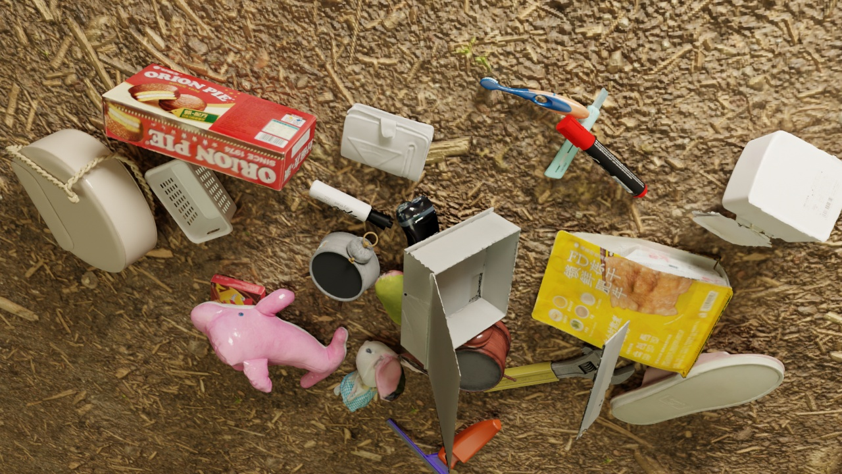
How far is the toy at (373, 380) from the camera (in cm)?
101.8
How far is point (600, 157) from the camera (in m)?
0.723
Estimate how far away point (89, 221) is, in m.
0.836
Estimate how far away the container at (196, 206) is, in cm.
88.7
